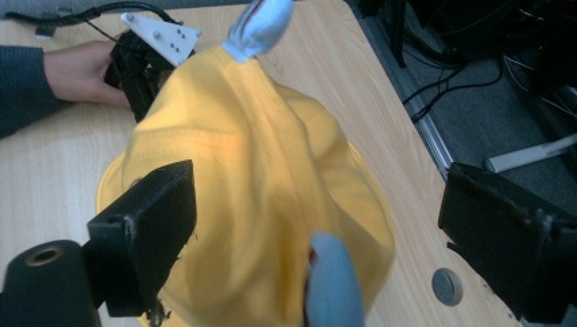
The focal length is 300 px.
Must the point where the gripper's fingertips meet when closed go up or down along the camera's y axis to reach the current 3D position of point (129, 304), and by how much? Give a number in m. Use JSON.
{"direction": "down", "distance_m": 0.025}

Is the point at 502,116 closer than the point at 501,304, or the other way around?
the point at 501,304

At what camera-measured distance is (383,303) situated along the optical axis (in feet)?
1.274

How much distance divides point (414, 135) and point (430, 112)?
0.974 m

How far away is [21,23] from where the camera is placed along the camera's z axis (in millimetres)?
424

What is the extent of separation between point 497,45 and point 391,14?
62.1cm

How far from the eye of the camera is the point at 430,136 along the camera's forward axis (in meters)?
1.298

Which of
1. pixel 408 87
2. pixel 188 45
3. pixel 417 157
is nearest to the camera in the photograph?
pixel 188 45

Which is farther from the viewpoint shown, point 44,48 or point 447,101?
point 447,101

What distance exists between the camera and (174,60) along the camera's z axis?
319 millimetres

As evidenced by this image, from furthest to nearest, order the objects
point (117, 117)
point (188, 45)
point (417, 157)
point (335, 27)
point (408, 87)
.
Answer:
1. point (408, 87)
2. point (335, 27)
3. point (417, 157)
4. point (117, 117)
5. point (188, 45)

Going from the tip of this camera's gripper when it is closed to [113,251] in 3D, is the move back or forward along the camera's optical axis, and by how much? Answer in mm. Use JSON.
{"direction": "back", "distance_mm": 50}

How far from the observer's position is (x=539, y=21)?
54.06 inches

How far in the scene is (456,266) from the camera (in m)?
0.430

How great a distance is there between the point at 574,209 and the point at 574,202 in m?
0.035

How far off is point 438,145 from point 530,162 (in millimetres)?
453

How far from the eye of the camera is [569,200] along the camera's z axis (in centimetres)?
133.6

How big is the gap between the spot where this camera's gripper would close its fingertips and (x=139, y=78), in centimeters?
31.1

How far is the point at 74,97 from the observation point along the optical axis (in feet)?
1.174

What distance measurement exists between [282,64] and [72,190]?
0.356 m

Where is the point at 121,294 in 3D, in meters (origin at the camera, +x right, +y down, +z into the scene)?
(-0.037, 0.029, 0.066)

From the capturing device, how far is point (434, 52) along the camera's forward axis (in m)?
1.476

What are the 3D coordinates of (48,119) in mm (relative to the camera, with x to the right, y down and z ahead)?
(-311, -57, 381)

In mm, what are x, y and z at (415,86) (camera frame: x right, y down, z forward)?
(606, -363, 1399)

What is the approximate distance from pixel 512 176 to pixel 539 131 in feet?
1.190

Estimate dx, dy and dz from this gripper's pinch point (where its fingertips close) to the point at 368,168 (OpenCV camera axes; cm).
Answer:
(11.7, 0.1, 35.1)

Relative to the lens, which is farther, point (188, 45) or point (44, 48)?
point (44, 48)
